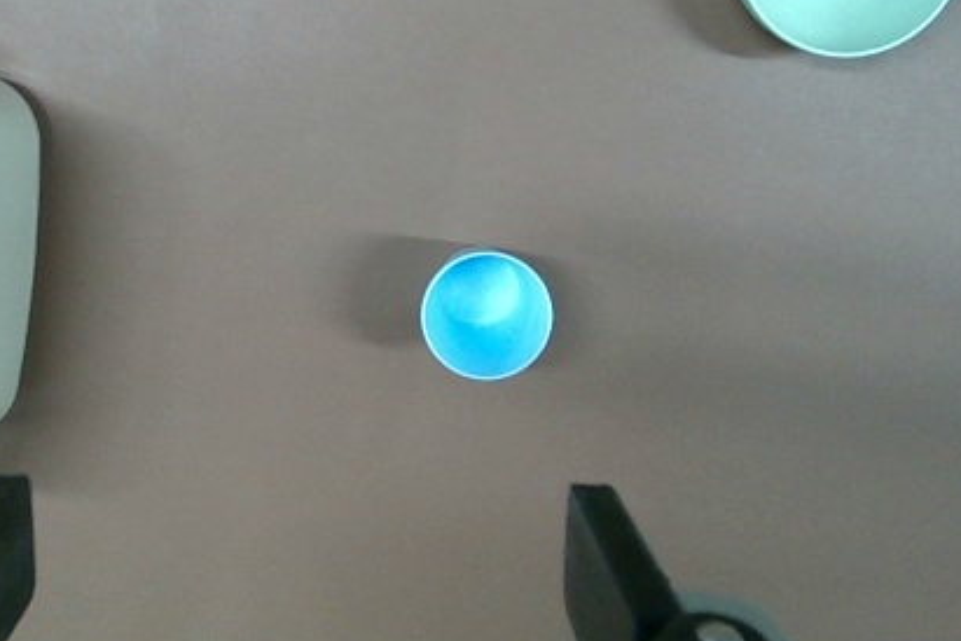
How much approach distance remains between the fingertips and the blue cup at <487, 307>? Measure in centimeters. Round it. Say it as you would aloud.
forty-three centimetres
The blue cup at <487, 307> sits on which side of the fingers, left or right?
right
